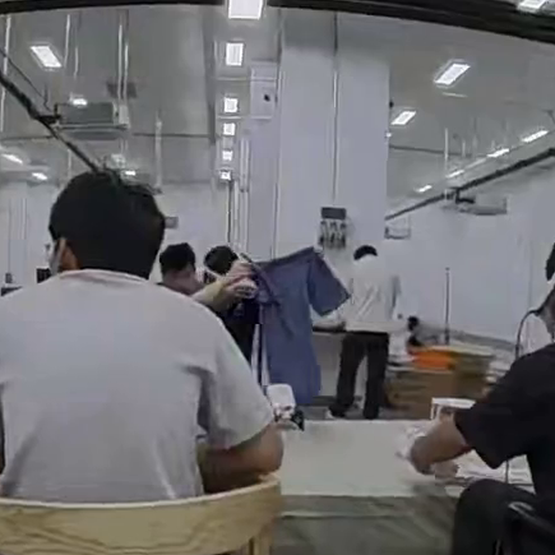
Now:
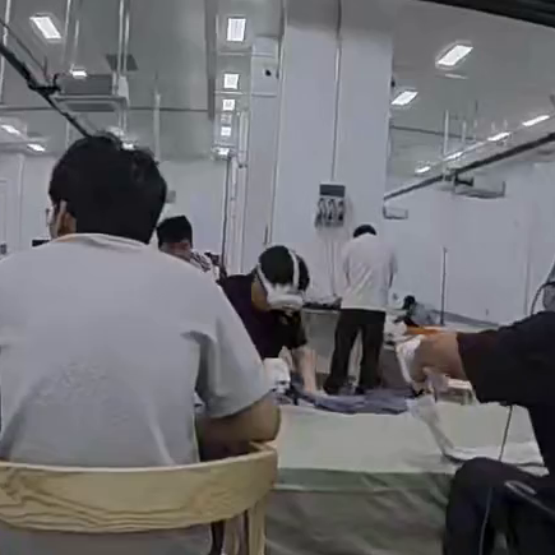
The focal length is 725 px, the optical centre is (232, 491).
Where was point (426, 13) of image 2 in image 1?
[422, 33]
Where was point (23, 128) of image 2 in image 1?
[25, 157]
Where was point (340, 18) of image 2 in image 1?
[336, 40]
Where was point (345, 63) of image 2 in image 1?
[342, 85]
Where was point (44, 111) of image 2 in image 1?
[45, 140]
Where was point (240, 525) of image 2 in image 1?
out of view
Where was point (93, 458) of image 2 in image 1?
[97, 493]
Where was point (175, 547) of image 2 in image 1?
out of view
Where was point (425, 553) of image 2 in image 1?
out of view
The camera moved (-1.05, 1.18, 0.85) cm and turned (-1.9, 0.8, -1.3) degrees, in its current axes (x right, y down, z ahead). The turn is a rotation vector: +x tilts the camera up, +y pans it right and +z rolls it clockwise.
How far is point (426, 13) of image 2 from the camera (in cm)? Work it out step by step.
Match in image 1: (422, 33)
Lens distortion: too large to triangulate
Estimated depth: about 617.9 cm
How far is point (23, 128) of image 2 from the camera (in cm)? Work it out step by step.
Match in image 1: (25, 157)
Lens distortion: too large to triangulate
Estimated depth: about 709.2 cm
